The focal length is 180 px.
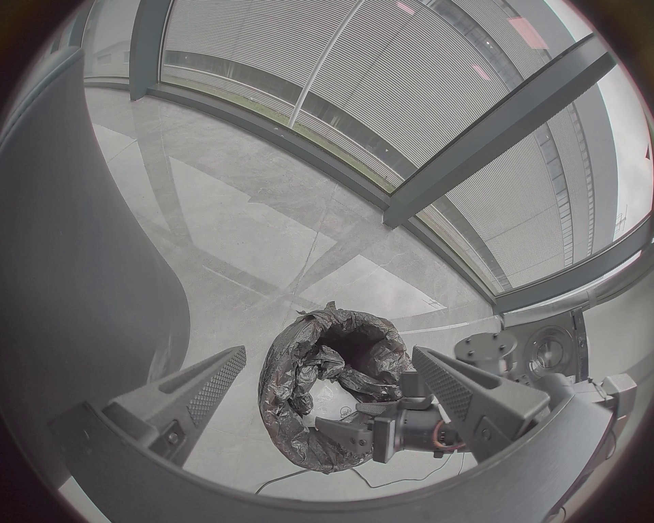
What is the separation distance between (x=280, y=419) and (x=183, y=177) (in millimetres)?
640

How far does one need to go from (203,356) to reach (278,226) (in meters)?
0.396

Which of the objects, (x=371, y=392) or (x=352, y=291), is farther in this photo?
(x=352, y=291)

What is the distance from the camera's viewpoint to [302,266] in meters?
0.506

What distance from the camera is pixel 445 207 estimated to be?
2.485 feet

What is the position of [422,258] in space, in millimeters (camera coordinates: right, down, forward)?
(497, -23, 851)

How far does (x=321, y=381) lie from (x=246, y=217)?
1.478 ft

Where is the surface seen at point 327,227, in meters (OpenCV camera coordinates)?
(0.001, -0.122, 0.609)

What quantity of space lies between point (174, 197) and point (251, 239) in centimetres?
26.4

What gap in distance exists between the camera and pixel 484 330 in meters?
1.008

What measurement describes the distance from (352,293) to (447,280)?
711mm

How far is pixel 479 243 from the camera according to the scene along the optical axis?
2.826 ft

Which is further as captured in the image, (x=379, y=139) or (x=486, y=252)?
(x=486, y=252)

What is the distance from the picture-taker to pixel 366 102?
0.494 meters

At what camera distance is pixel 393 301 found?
63.0 cm

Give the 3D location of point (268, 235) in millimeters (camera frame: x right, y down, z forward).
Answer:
(-169, -80, 490)

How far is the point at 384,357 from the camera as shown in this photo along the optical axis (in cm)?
25.1

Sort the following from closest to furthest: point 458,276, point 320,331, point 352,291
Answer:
point 320,331 < point 352,291 < point 458,276

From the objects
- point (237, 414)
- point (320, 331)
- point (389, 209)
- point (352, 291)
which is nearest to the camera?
point (320, 331)

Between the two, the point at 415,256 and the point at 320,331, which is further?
the point at 415,256

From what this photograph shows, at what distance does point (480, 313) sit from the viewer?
41.00 inches

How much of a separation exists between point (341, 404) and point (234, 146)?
0.834 m

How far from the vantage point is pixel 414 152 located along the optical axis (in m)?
0.608
